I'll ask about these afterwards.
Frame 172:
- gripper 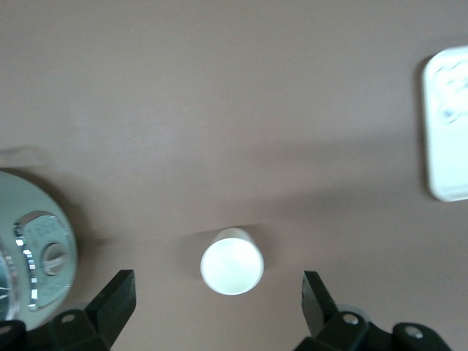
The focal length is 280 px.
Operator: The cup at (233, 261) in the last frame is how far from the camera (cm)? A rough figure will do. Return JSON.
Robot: {"estimate_cm": 36}
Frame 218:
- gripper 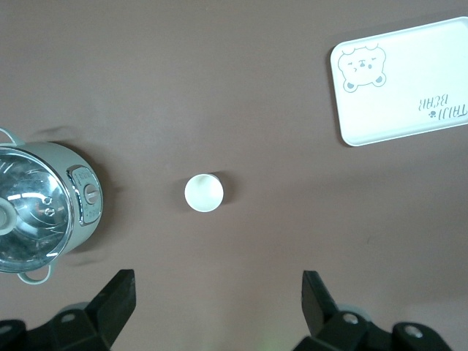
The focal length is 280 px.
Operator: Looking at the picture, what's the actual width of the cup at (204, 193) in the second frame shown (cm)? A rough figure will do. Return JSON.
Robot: {"estimate_cm": 8}
